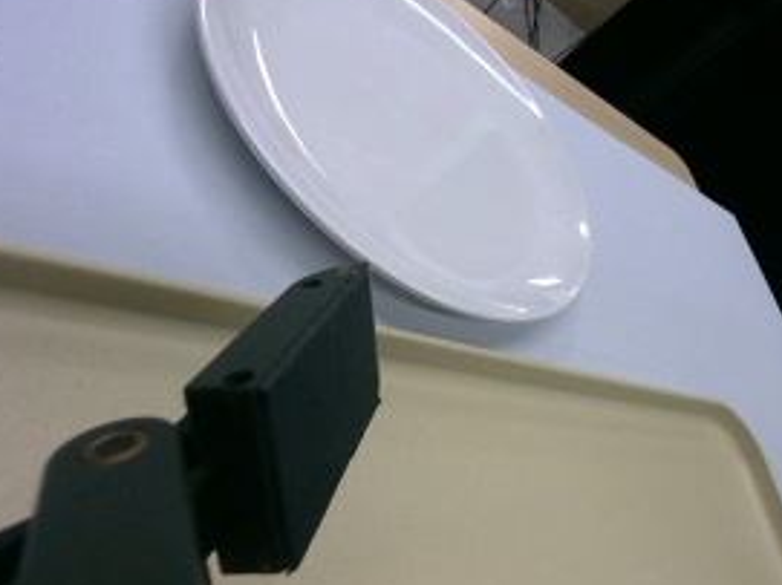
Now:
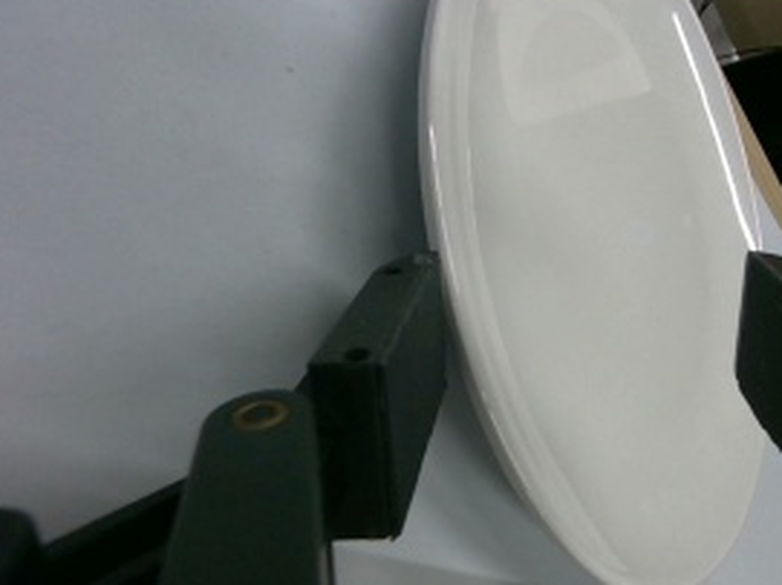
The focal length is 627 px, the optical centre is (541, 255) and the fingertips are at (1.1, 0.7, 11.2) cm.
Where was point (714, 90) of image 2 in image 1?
[468, 35]
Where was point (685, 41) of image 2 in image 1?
[418, 6]
